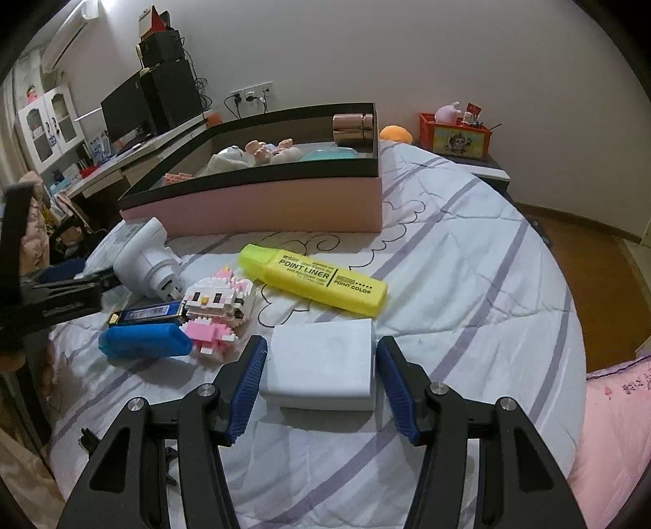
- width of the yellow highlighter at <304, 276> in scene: 2.4 cm
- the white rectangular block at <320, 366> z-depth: 10.2 cm
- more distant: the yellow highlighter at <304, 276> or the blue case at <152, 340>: the yellow highlighter
